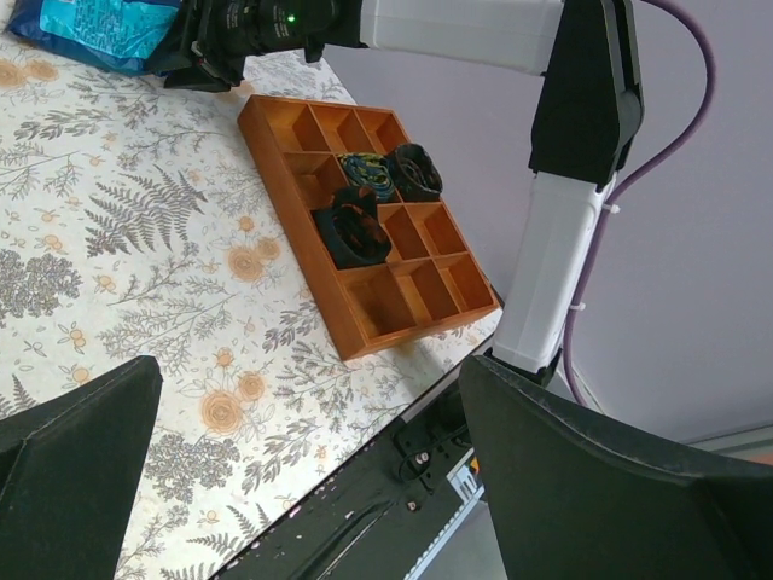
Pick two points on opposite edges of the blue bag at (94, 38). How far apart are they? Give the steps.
True size ≈ 14.8 cm
Opposite edges: (22, 38), (162, 38)
Size in the image = 162 − 22 = 140 px
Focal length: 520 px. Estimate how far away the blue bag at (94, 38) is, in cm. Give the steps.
Distance from the camera = focal length × true size / size in the image = 520 × 14.8 / 140 = 55.0 cm
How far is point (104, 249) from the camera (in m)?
0.50
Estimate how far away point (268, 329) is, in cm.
55.5
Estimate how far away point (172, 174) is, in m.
0.58
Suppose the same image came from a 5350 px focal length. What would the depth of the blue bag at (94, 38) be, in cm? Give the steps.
Distance from the camera = focal length × true size / size in the image = 5350 × 14.8 / 140 = 565.6 cm
